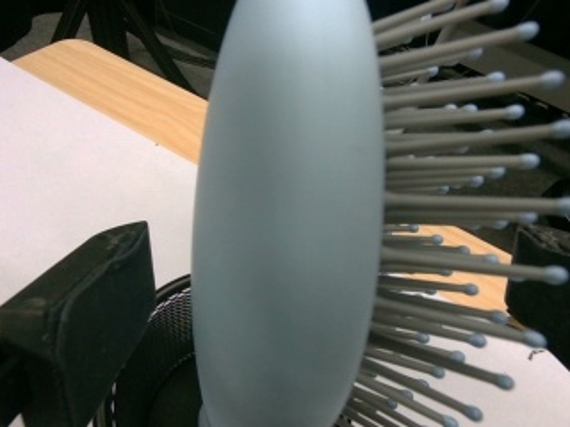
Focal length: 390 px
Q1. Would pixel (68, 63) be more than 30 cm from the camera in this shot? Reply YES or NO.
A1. YES.

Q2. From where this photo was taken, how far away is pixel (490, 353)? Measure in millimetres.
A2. Estimated at 263 mm.

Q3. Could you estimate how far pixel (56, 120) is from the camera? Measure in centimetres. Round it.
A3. Approximately 33 cm.

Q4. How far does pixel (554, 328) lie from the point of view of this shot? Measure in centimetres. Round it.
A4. About 8 cm.

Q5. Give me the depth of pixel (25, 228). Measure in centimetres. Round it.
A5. The camera is 26 cm from pixel (25, 228).

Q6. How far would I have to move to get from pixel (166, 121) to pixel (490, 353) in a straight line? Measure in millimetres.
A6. My estimate is 342 mm.

